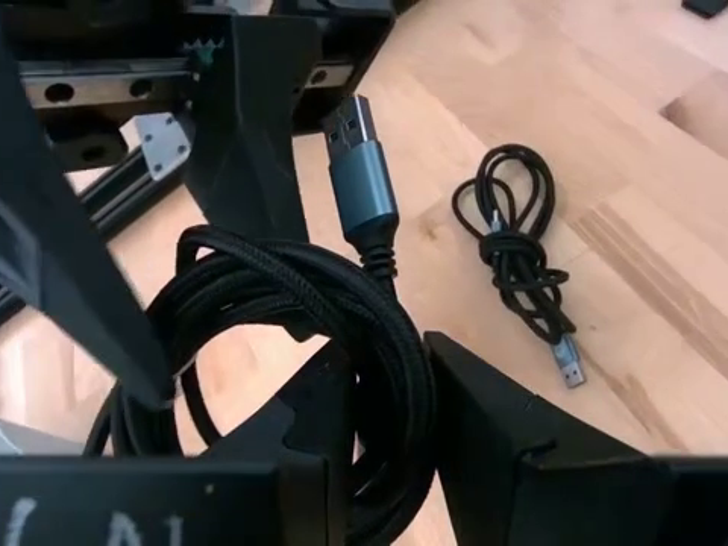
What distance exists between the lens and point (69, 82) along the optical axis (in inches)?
4.74

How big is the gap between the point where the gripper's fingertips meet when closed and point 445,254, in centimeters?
25.0

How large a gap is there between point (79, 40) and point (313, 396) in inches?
4.27

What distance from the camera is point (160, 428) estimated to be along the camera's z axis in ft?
0.372

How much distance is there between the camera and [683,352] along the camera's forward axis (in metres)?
0.272

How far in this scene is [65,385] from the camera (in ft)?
1.455

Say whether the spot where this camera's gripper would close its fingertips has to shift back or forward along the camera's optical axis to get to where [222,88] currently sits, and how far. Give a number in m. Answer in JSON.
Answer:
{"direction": "forward", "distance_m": 0.020}

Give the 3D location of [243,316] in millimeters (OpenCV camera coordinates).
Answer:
(-27, 10, 109)

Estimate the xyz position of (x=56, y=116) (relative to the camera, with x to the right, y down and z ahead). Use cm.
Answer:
(-8.2, -4.2, 12.8)

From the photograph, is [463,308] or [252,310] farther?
[463,308]

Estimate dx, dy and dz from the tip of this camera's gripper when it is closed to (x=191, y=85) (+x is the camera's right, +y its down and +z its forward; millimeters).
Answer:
(-56, -74, 31)

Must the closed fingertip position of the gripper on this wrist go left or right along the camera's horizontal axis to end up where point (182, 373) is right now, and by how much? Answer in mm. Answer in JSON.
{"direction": "left", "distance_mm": 50}

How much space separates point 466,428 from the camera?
7.8 cm

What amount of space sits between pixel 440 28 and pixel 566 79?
0.442ft

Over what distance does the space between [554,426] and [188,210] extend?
463 mm

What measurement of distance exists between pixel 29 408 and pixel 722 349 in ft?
1.795

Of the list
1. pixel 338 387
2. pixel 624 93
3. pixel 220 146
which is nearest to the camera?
pixel 338 387

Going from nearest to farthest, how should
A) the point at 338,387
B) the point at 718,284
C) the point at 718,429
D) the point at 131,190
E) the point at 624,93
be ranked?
1. the point at 338,387
2. the point at 718,429
3. the point at 718,284
4. the point at 624,93
5. the point at 131,190

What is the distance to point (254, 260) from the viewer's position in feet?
0.327

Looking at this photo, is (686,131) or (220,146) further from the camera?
(686,131)

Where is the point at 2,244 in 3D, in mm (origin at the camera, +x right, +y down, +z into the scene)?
(-81, -6, 107)

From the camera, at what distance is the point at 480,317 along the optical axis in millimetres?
323

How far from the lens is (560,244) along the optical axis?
0.322 metres

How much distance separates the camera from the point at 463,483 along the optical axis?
0.080 metres

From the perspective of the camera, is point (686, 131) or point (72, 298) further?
point (686, 131)

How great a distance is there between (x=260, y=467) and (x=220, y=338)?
380 millimetres

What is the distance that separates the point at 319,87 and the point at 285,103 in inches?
1.84
